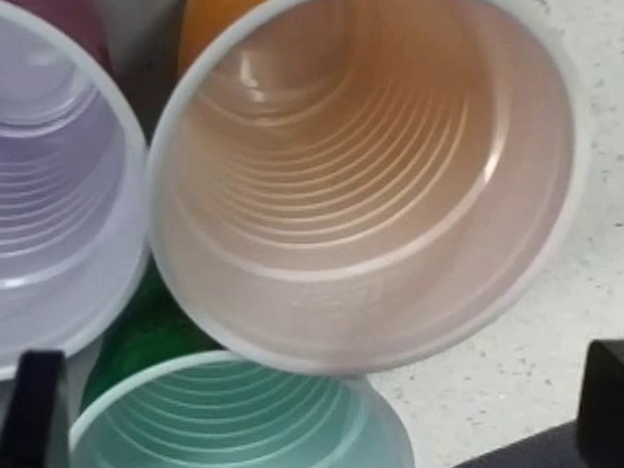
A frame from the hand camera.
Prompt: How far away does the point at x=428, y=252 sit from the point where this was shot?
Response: about 9 inches

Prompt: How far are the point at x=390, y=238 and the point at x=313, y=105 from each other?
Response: about 3 inches

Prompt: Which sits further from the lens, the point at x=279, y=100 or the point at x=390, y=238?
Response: the point at x=279, y=100

